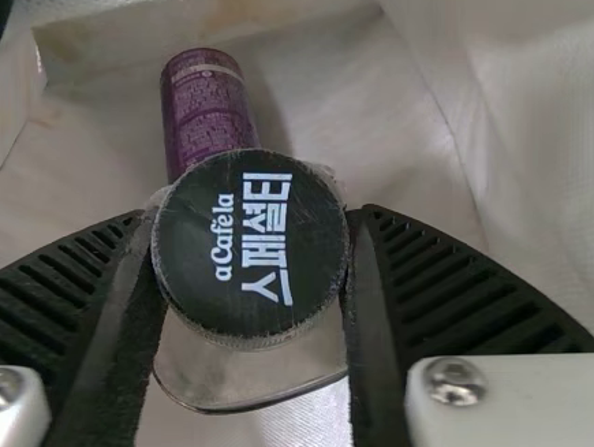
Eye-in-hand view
[request] Let me know the depth of point (331, 69). [inches]
[reply] Approx. 14.8 inches
[request] Which is closer to the camera if you compare point (268, 70) and the bottle at (250, 241)?
[reply] The bottle at (250, 241)
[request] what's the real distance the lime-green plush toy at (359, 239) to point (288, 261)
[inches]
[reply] Not in frame
[request] Point (86, 379) is how far from the camera? [inches]
[reply] Approx. 2.9 inches
